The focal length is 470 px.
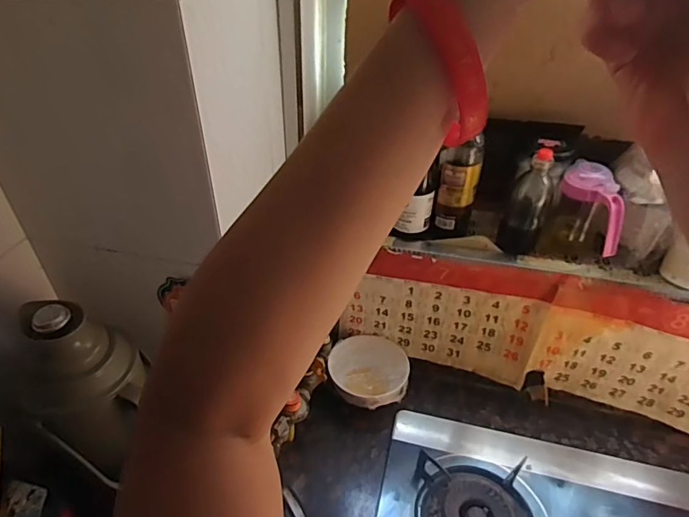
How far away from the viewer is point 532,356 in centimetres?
82.3

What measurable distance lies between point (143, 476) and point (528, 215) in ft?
2.289

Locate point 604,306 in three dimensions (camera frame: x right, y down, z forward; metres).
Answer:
(0.404, 0.080, 0.763)

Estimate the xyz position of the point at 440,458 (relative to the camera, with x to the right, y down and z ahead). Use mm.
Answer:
(162, 345, 780)

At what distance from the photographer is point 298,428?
0.813m

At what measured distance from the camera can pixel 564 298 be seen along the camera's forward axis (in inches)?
30.50

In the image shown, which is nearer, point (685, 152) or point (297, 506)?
point (685, 152)

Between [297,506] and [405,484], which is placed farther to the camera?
[405,484]

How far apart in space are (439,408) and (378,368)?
140 millimetres

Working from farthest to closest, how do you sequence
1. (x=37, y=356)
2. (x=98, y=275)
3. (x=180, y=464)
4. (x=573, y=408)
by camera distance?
(x=573, y=408)
(x=98, y=275)
(x=37, y=356)
(x=180, y=464)

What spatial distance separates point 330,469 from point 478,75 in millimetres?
712

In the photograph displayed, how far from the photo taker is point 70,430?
1.724 ft

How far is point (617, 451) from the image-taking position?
2.659 ft

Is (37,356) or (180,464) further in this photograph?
(37,356)

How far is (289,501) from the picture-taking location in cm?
55.2

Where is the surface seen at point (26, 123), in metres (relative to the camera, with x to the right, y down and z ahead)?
(-0.393, -0.164, 0.566)

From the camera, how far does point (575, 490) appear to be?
75.0cm

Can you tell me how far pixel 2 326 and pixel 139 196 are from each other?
255 mm

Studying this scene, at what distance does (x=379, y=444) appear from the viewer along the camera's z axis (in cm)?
79.7

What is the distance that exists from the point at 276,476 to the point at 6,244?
1.863ft

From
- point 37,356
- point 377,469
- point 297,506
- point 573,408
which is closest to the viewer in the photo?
point 37,356

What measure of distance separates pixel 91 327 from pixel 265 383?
1.406ft

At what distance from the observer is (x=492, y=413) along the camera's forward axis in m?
0.854
